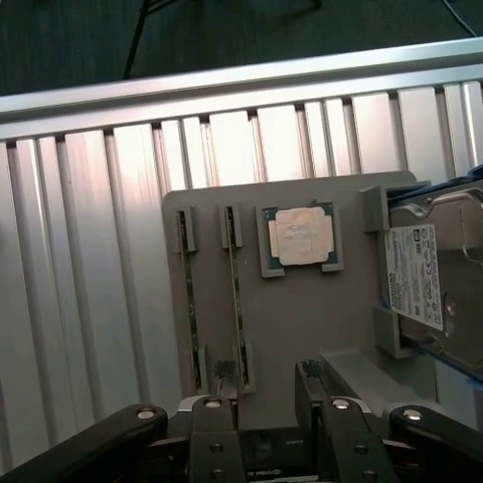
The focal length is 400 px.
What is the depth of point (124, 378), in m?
0.32
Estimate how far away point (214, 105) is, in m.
0.33
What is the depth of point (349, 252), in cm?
32.0
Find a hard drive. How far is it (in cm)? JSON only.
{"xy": [466, 279], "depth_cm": 19.9}
